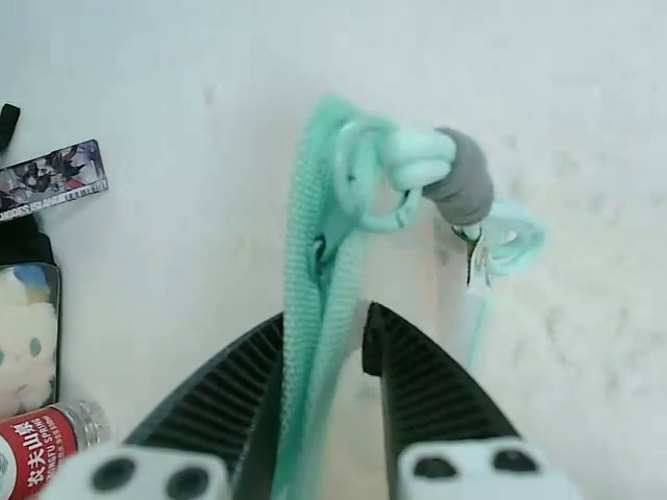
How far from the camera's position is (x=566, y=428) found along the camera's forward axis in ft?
0.867

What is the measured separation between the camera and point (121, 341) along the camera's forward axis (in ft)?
1.352

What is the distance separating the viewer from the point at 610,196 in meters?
0.256

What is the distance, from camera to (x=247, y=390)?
3.95 inches

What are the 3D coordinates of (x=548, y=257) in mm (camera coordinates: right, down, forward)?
(116, 4, 269)

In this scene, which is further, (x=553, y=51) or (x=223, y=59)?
(x=223, y=59)

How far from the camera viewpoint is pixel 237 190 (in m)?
0.361

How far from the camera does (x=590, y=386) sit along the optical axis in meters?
0.260

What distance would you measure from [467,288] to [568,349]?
0.211 feet

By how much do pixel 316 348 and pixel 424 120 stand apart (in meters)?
0.215

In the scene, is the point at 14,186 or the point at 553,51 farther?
the point at 14,186

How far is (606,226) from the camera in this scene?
0.843 feet

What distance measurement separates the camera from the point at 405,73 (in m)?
0.306

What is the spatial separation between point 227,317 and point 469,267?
18.8cm

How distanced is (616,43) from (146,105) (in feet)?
1.144

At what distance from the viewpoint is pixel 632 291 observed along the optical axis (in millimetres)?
252

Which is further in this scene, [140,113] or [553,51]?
[140,113]

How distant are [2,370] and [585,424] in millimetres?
434

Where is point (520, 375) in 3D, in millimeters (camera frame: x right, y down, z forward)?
(102, 73, 274)

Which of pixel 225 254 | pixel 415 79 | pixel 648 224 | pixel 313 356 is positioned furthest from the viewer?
pixel 225 254

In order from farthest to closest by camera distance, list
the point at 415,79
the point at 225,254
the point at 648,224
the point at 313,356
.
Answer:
the point at 225,254
the point at 415,79
the point at 648,224
the point at 313,356

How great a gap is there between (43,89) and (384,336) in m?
0.490

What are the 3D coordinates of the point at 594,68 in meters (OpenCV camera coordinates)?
(0.138, -0.101, 0.261)
